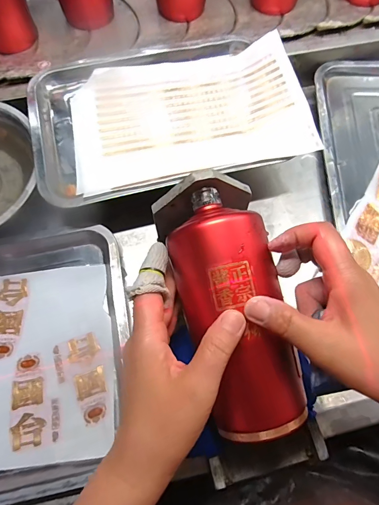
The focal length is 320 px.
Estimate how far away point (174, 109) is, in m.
0.38
